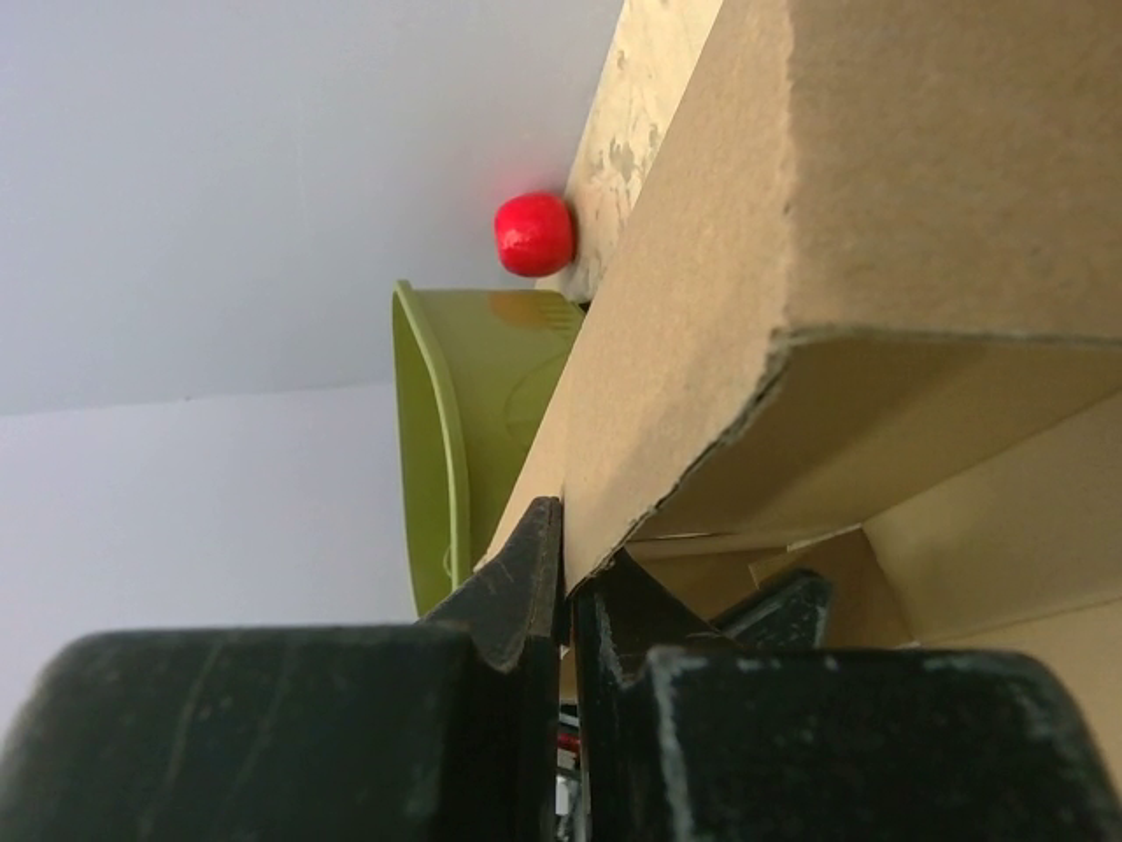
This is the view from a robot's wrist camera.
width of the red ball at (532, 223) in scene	69 millimeters
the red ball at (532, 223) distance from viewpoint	603 millimeters
